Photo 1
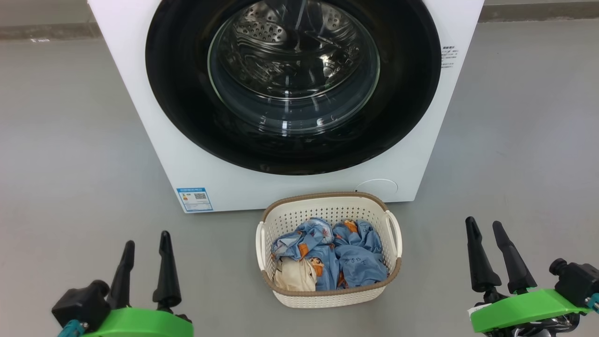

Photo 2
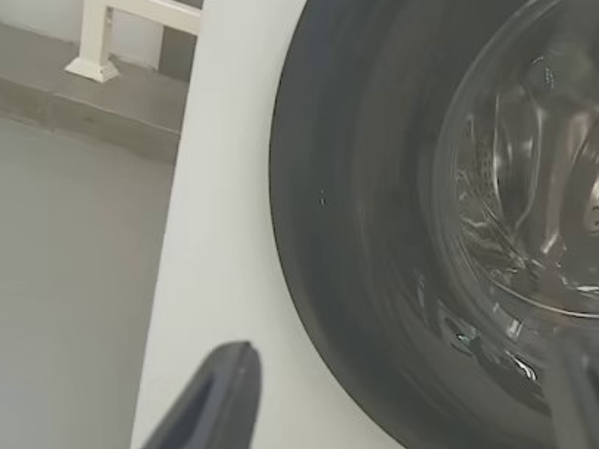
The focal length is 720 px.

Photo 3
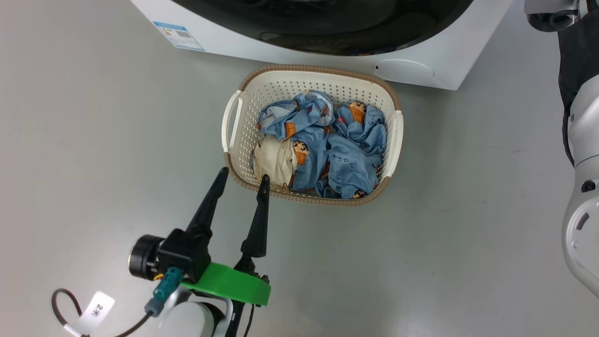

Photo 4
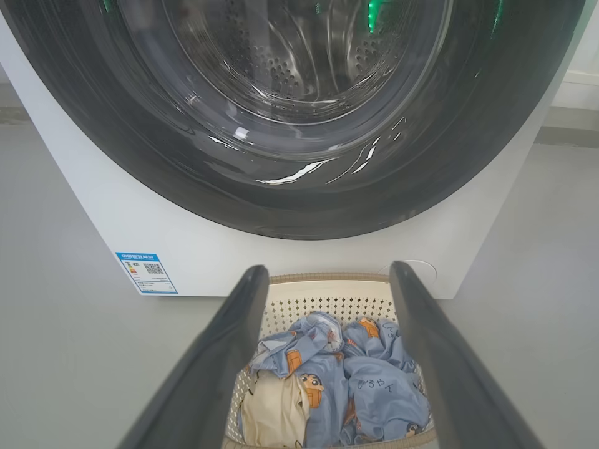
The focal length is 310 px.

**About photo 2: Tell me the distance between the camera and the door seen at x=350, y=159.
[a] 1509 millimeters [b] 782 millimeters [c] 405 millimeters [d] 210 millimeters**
[c]

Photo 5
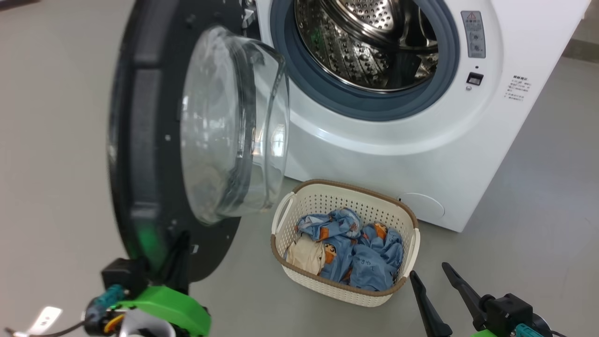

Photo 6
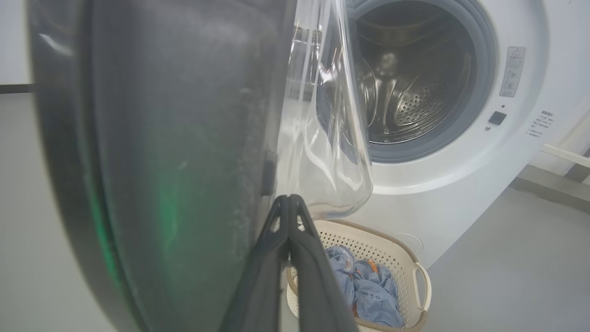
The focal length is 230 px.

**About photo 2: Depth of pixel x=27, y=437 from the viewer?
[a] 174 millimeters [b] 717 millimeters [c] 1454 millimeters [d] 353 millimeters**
[b]

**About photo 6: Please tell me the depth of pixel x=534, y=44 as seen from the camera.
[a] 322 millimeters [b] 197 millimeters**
[a]

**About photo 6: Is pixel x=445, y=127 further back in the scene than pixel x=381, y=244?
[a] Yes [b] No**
[b]

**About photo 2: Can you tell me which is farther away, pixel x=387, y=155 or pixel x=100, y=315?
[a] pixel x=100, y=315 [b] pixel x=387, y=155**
[a]

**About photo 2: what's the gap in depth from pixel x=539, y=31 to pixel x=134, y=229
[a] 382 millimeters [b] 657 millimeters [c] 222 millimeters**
[b]

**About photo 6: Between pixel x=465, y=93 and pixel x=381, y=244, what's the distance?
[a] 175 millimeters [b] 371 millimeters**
[b]

